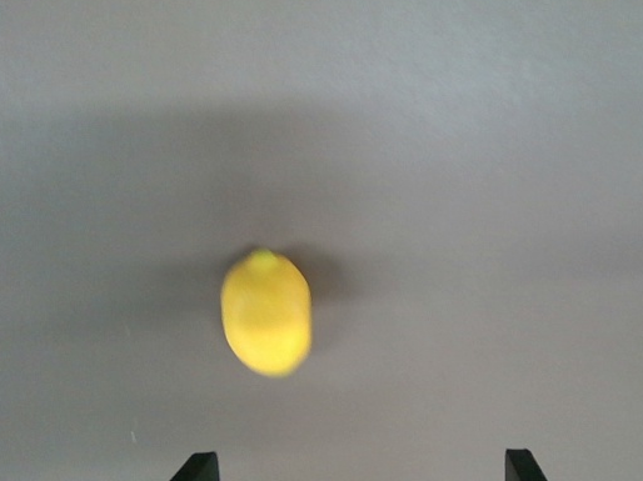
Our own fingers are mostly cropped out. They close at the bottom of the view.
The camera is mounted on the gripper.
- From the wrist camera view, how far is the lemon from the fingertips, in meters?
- 0.178 m away.
